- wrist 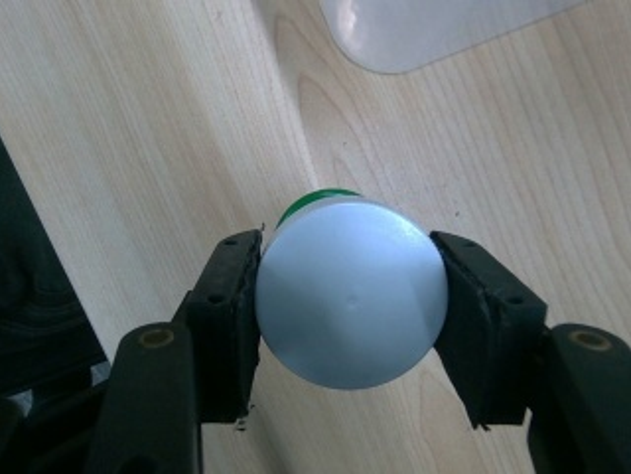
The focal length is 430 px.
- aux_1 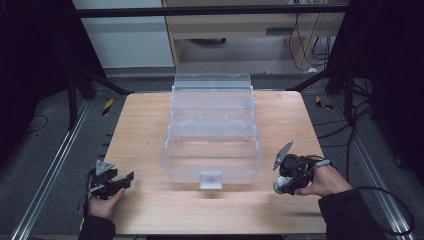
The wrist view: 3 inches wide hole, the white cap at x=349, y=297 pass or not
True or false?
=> True
